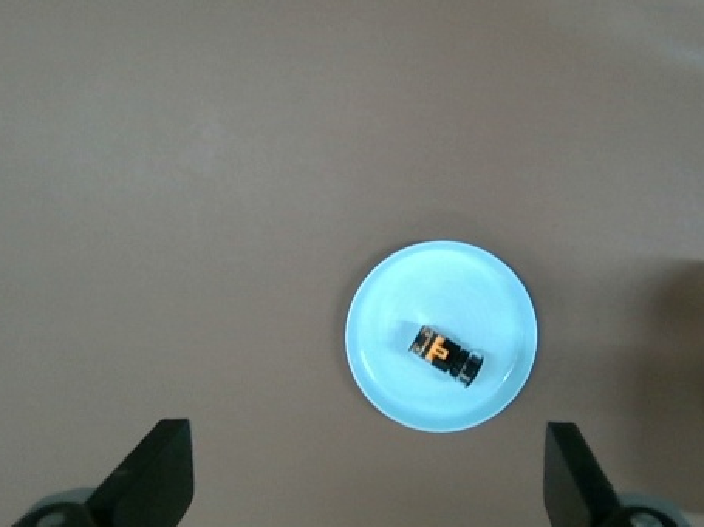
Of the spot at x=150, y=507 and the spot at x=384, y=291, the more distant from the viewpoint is the spot at x=384, y=291.
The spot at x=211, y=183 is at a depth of 0.600 meters.
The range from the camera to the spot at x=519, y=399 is 0.599 meters.
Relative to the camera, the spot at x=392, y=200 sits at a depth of 0.591 meters.
